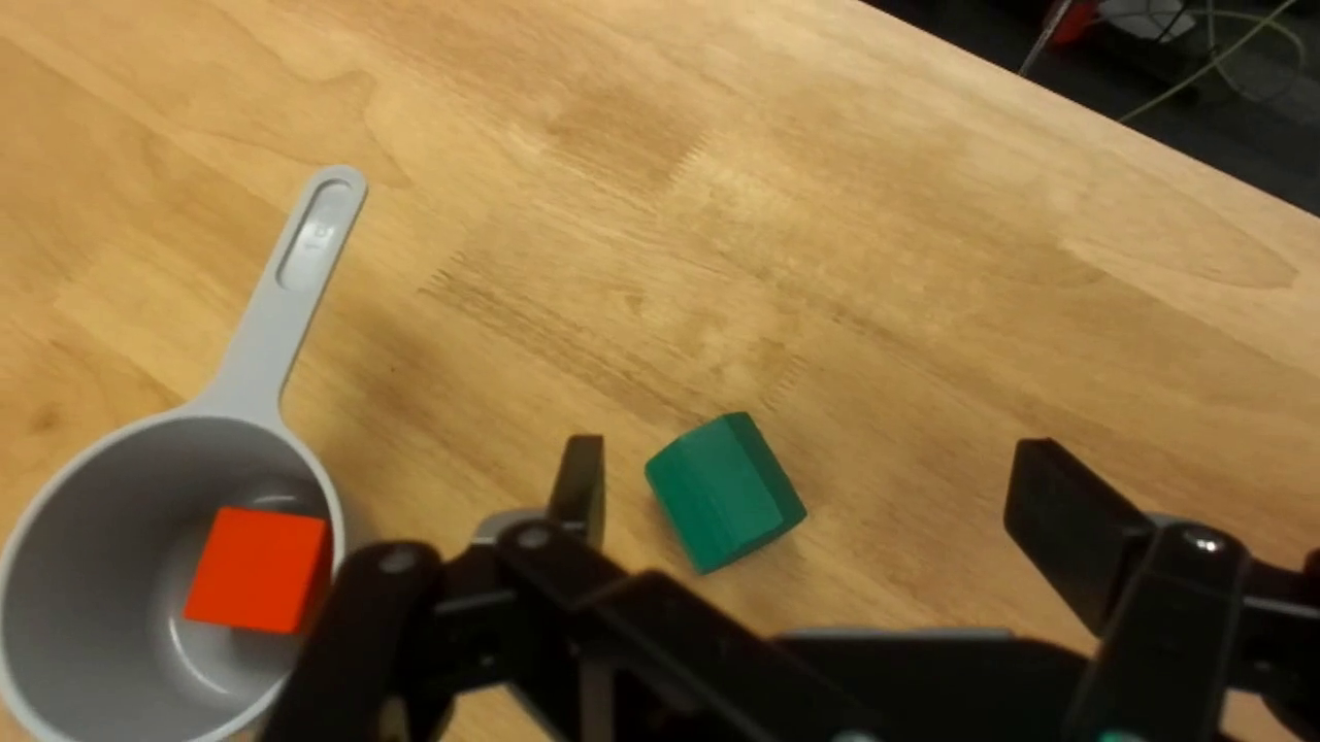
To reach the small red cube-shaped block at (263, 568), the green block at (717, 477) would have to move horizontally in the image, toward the left.
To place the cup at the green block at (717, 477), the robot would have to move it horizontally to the right in the image.
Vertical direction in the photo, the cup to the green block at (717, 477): up.
